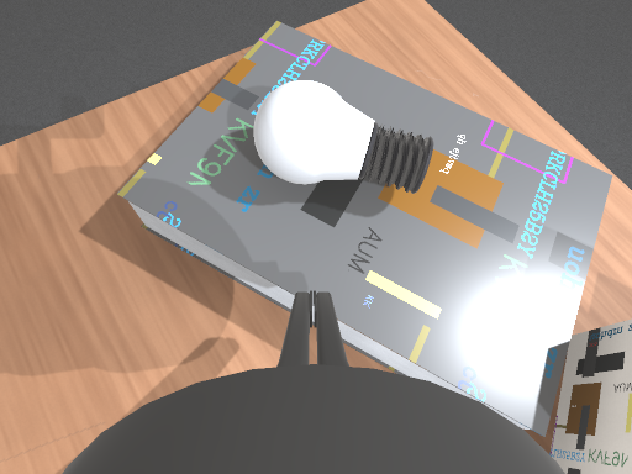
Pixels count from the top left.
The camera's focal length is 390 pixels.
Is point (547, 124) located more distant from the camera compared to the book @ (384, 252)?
Yes.

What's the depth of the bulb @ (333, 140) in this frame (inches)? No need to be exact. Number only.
6

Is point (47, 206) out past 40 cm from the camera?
No.

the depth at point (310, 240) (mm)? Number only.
177

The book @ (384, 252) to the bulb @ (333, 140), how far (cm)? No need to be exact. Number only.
6

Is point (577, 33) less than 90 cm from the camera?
No.

